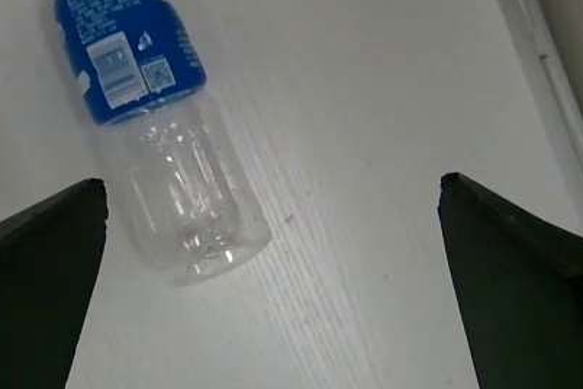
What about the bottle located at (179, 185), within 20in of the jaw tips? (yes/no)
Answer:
yes
